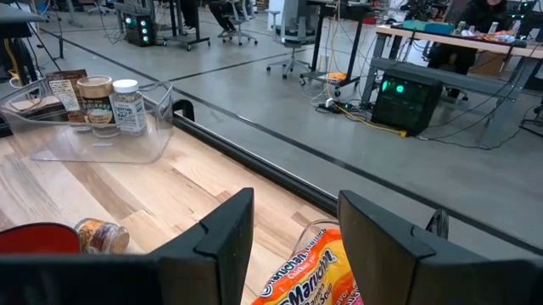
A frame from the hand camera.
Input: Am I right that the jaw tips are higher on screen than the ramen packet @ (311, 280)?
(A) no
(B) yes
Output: (B) yes
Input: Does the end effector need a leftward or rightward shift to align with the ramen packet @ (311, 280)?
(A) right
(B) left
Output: (A) right
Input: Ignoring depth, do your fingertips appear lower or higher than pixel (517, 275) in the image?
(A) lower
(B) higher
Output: (B) higher
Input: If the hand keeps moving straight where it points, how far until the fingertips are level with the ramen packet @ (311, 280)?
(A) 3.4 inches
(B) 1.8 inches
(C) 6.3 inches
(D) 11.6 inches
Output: (A) 3.4 inches
